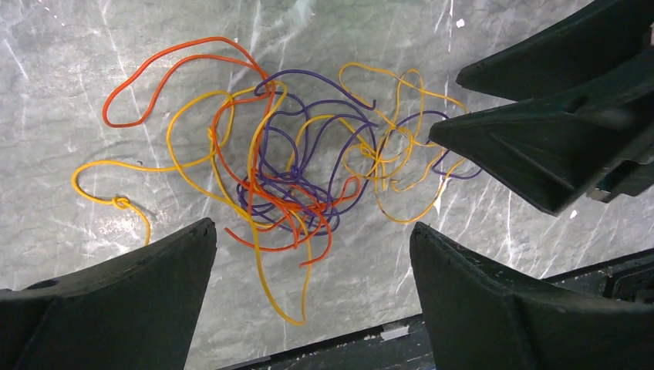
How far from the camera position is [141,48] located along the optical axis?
0.618ft

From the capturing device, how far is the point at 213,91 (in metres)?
0.21

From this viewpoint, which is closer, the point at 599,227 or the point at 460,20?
the point at 460,20

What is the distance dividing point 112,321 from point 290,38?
18.7 centimetres

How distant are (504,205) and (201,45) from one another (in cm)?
28.8

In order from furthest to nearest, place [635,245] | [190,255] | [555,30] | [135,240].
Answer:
[635,245] → [135,240] → [555,30] → [190,255]

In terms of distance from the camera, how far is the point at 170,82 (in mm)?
198

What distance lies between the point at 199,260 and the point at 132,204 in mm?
112

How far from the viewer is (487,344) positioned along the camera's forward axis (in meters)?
0.08

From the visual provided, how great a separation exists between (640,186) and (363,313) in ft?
0.70

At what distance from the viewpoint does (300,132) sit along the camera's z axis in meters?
0.23

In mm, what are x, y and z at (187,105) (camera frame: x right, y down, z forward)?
(-85, -50, 204)

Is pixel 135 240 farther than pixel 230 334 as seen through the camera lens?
No

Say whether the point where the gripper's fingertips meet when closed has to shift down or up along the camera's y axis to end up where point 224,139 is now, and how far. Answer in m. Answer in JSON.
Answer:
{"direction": "up", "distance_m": 0.049}

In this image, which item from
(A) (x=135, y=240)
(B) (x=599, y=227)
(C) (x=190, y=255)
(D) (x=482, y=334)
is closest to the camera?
(D) (x=482, y=334)

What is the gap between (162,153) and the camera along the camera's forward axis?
0.21m

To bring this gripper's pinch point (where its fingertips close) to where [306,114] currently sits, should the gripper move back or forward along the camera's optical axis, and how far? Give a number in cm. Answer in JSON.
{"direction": "forward", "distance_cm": 8.0}

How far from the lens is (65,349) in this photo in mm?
63

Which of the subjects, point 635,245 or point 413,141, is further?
point 635,245

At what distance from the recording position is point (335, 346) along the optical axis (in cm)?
29.7

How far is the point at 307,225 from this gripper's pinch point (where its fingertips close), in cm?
10.3

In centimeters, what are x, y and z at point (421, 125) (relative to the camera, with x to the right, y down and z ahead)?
(7.5, -4.8, 26.0)

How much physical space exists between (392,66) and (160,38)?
151 millimetres

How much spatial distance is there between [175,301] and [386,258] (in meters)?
0.21

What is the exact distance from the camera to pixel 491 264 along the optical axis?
94mm

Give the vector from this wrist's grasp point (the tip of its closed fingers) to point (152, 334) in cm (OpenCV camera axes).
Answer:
(-4.4, 2.5, -5.5)

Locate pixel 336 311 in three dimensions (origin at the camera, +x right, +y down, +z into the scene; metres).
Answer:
(0.009, 0.108, 0.287)
